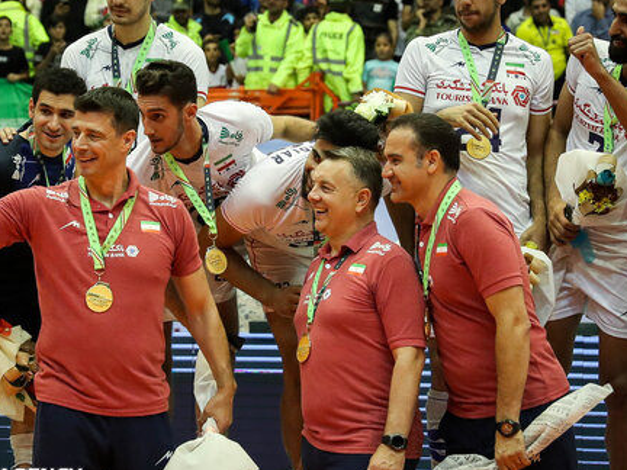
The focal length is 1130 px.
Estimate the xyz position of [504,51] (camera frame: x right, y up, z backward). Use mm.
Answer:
(933, 899, -5600)

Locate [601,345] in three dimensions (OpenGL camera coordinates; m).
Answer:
(1.42, -0.55, -5.64)

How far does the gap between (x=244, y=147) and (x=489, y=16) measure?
1344 millimetres

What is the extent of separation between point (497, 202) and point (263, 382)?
8.79 ft

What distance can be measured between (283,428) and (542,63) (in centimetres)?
223

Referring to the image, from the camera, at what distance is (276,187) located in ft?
17.0

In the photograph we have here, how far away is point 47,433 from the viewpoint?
4.16 m

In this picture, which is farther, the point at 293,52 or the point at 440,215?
the point at 293,52

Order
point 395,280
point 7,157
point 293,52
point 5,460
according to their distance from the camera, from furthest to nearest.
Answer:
point 293,52 → point 5,460 → point 7,157 → point 395,280

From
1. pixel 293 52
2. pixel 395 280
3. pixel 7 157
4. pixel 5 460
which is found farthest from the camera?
pixel 293 52

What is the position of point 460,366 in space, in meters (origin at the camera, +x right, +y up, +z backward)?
(0.55, -0.49, -4.29)

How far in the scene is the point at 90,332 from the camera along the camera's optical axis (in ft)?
13.5

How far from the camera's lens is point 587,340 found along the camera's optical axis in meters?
7.70

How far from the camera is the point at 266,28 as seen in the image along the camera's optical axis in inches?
548

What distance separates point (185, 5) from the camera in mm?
13914

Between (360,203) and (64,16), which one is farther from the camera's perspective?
(64,16)

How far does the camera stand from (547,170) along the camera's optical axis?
18.6 feet

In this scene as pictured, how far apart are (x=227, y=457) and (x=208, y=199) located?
4.76 feet

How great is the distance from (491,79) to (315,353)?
193 cm

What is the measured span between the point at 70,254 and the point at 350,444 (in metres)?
1.25

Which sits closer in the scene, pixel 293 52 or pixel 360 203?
pixel 360 203

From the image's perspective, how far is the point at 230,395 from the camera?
14.8 feet

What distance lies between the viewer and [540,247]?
5.59m
